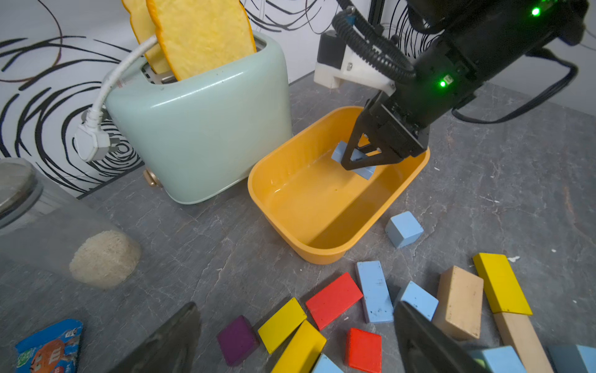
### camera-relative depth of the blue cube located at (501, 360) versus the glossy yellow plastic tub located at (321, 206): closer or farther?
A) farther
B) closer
B

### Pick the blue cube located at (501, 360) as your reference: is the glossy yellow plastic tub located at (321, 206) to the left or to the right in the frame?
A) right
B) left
B

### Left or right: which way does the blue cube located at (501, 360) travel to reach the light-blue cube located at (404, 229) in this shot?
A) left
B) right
A

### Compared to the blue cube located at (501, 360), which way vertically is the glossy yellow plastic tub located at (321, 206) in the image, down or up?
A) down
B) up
B

